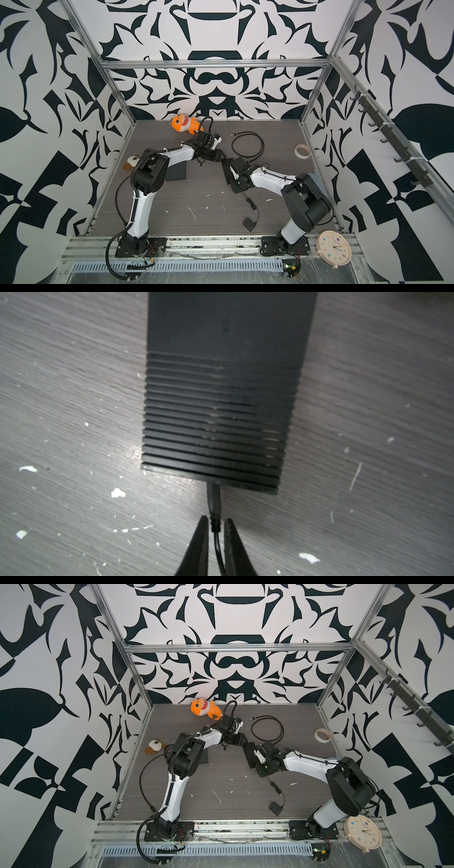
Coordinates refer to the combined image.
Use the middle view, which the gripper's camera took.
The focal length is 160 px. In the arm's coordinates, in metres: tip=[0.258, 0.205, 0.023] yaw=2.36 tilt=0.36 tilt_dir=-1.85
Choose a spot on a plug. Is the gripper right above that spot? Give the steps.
Plug: pixel (214, 497)
Going straight down, the gripper lands at: (217, 522)
Error right in the image ≈ -0.002 m
Error up in the image ≈ 0.015 m
Image right, in the arm's axes = (cos(yaw), sin(yaw)) = (cos(2.36), sin(2.36)) = (-0.710, 0.704)
Image up, in the arm's axes = (-sin(yaw), cos(yaw)) = (-0.704, -0.710)
Move = error right × image right + error up × image up = -0.002 × (-0.710, 0.704) + 0.015 × (-0.704, -0.710) = (-0.009, -0.012) m
Goal = tip + move = (0.258, 0.205) + (-0.009, -0.012) = (0.249, 0.193) m
Distance to move = √((-0.009)² + (-0.012)²) = 0.015 m
Lined up (within 0.02 m)? 0.015 < 0.02, so yes
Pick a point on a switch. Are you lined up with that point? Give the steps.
Switch: pixel (221, 390)
Going straight down, the gripper lands at: (217, 522)
Error right in the image ≈ 0.005 m
Error up in the image ≈ 0.071 m
Image right, in the arm's axes = (cos(yaw), sin(yaw)) = (cos(2.36), sin(2.36)) = (-0.710, 0.704)
Image up, in the arm's axes = (-sin(yaw), cos(yaw)) = (-0.704, -0.710)
Move = error right × image right + error up × image up = 0.005 × (-0.710, 0.704) + 0.071 × (-0.704, -0.710) = (-0.054, -0.047) m
Goal = tip + move = (0.258, 0.205) + (-0.054, -0.047) = (0.204, 0.158) m
Distance to move = √((-0.054)² + (-0.047)²) = 0.072 m
Lined up (within 0.02 m)? 0.072 ≥ 0.02, so no
